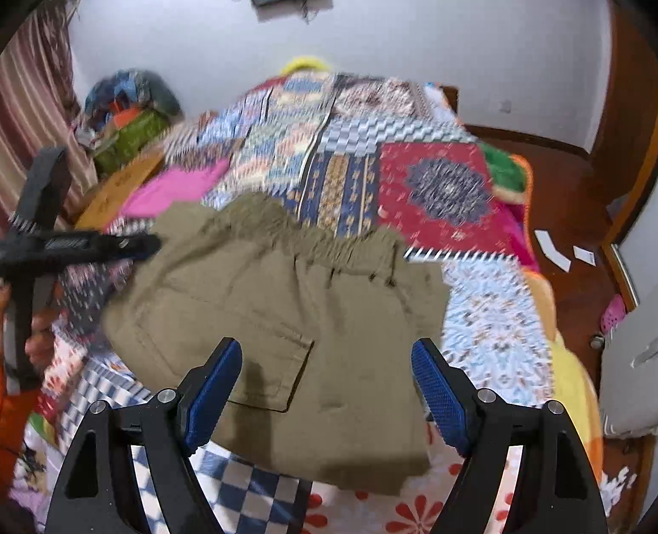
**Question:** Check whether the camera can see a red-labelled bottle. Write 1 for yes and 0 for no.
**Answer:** 0

